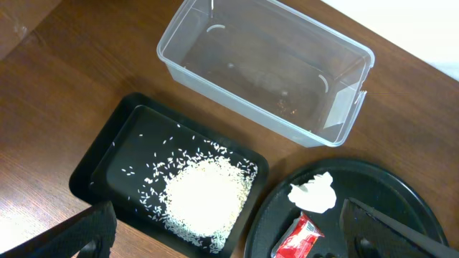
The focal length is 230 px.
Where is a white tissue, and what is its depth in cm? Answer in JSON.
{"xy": [313, 196], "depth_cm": 37.9}
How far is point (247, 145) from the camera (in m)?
0.429
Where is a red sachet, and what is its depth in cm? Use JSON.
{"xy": [294, 246], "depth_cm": 38.3}
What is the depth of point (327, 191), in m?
0.376
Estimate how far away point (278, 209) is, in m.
0.405
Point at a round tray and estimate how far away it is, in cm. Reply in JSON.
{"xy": [363, 182], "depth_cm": 43.2}
